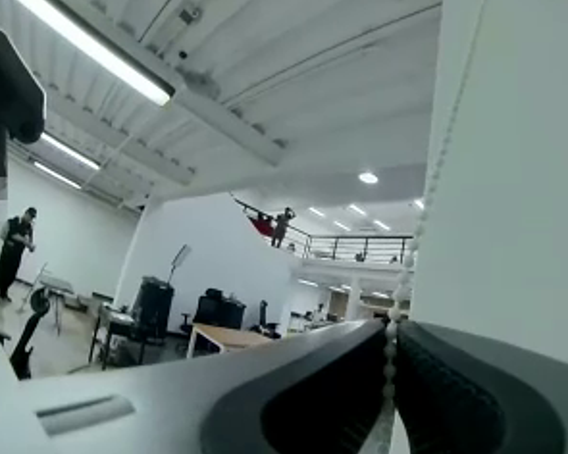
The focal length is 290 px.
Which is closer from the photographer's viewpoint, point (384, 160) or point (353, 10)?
point (353, 10)

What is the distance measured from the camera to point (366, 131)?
1820 mm

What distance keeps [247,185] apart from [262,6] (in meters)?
1.827

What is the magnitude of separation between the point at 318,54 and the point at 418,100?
61.5cm

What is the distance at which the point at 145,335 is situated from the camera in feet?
13.595

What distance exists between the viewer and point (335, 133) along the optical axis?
2.016 metres

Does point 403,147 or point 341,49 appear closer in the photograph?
point 341,49

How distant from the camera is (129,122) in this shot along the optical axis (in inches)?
117.49

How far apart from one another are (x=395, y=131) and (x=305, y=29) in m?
0.822

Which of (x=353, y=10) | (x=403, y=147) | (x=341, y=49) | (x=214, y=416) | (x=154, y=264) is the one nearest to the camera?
(x=214, y=416)

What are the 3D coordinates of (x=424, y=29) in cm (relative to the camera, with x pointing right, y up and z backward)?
(55.1, 86.3, -97.8)

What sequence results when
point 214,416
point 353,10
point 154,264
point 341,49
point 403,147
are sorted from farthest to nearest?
point 154,264 > point 403,147 > point 341,49 > point 353,10 > point 214,416

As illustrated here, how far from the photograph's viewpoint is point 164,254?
4.751 m

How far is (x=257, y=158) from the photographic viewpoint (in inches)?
95.76

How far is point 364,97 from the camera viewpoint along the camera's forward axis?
1.550 meters

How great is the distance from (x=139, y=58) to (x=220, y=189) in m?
1.685

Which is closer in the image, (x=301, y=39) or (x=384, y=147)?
(x=301, y=39)

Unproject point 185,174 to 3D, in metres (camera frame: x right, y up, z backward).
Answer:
(-1.234, 0.625, -3.756)

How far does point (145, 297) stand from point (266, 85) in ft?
11.828

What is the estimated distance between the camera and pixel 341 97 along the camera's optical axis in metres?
1.620

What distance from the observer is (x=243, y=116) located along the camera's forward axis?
2221mm

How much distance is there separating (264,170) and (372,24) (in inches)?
64.99

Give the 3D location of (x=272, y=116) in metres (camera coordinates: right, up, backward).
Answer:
(-0.113, 0.791, -2.086)
